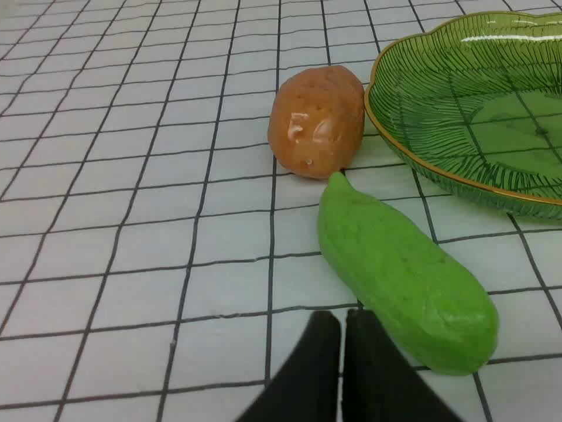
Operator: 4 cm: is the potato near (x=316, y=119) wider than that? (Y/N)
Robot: Y.
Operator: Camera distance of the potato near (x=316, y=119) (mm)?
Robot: 322 mm.
